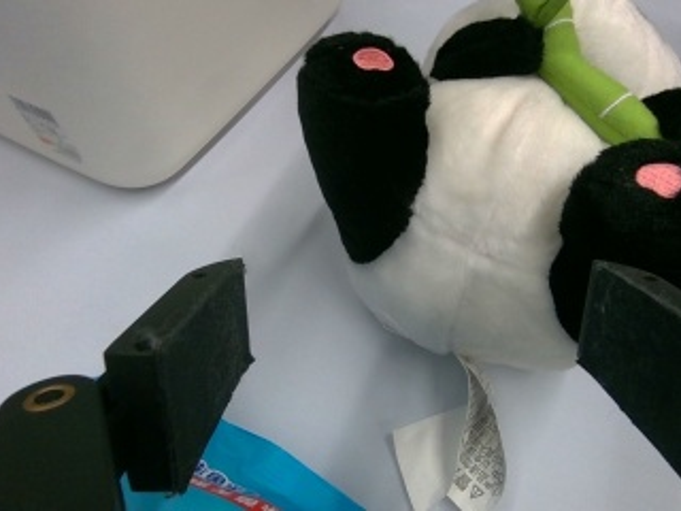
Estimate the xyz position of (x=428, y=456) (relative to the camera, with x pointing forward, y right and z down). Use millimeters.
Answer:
(203, 40, 90)

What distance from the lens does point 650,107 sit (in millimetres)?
164

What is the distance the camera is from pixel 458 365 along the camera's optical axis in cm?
22.6

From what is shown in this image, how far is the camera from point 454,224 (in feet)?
0.529

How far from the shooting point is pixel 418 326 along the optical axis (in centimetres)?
18.6

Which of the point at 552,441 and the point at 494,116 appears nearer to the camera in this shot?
the point at 494,116

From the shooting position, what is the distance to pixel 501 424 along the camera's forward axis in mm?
211

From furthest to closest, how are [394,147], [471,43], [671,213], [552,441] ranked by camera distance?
[552,441] > [471,43] > [394,147] > [671,213]

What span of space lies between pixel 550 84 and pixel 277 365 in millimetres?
171

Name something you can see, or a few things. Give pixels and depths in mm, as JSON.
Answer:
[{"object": "panda", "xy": [496, 235], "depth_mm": 157}, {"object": "blue pack", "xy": [241, 484], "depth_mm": 162}]

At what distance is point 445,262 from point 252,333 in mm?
110

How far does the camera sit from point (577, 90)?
0.549ft

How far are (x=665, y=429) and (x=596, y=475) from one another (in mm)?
158

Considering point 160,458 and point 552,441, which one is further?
point 552,441

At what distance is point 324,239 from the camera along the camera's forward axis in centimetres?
26.1

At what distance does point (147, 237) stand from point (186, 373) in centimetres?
20.2

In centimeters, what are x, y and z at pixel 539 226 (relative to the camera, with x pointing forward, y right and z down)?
(15.3, 6.8, -1.0)

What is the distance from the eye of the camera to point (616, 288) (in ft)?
0.283
